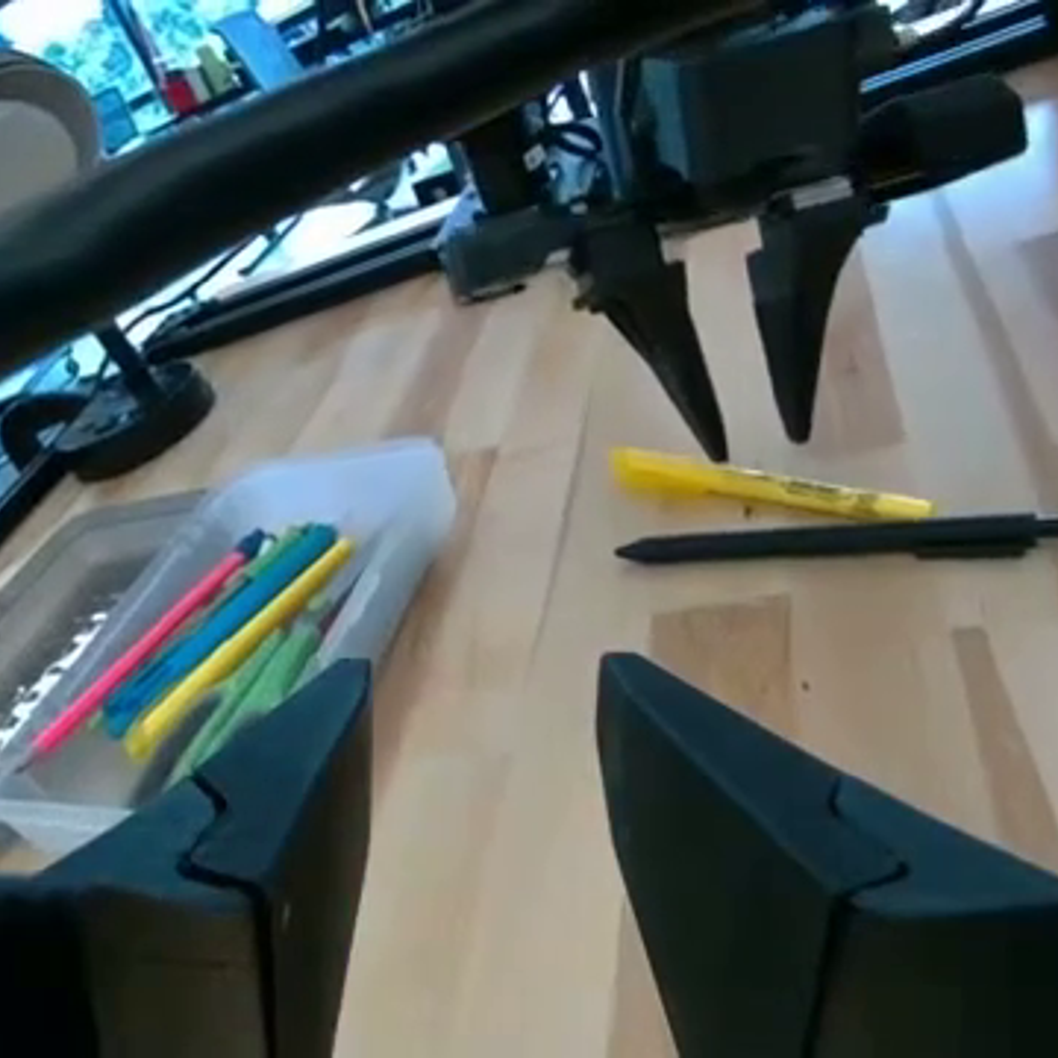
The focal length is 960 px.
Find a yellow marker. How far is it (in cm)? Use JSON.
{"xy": [771, 492], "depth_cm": 35.1}
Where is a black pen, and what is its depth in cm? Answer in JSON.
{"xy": [839, 542], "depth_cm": 31.7}
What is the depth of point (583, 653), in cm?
33.7
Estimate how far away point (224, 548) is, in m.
0.482
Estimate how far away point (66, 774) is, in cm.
37.7
